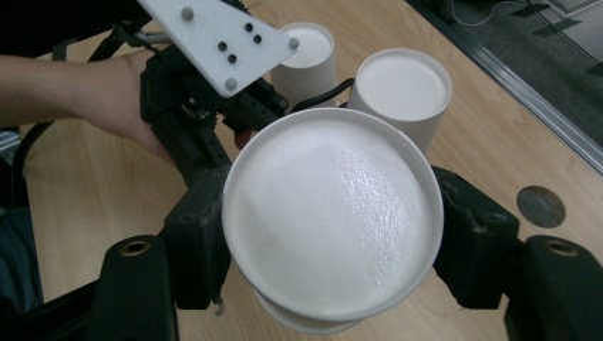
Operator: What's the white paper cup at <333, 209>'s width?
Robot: I'd say 2.1 inches.
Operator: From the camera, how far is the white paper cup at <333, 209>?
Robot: Estimated at 3.1 inches.
